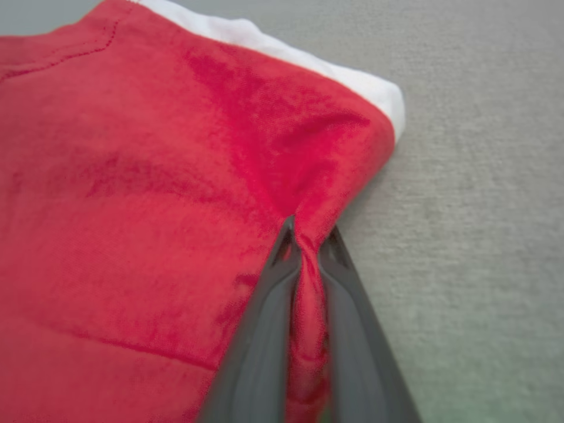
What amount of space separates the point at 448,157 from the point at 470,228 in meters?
0.032

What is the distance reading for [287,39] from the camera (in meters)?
0.192

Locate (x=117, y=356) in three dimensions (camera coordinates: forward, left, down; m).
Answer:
(0.086, 0.047, 0.041)

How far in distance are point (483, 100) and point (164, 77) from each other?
0.154m

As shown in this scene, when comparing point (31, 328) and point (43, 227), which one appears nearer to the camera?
point (31, 328)

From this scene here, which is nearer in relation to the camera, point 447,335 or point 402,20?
point 447,335

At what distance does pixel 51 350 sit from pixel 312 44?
0.194 metres

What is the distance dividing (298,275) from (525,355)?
62 mm

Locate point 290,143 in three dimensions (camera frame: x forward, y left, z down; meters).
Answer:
(0.108, -0.003, -0.026)

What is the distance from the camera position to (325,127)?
0.102 meters

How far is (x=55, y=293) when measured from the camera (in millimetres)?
100

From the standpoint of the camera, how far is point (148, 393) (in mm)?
79

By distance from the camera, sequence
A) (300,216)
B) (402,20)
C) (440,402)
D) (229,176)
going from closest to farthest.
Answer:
(440,402) < (300,216) < (229,176) < (402,20)

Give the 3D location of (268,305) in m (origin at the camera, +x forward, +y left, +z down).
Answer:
(0.069, 0.003, 0.022)

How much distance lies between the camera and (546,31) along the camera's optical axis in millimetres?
149

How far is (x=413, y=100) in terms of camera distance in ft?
0.420

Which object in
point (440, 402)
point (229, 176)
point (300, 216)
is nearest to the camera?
point (440, 402)

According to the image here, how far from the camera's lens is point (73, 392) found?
0.270 feet

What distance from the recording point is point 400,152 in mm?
111

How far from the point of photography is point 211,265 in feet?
0.317

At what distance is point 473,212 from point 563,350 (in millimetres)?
45

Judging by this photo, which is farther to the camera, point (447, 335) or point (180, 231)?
point (180, 231)
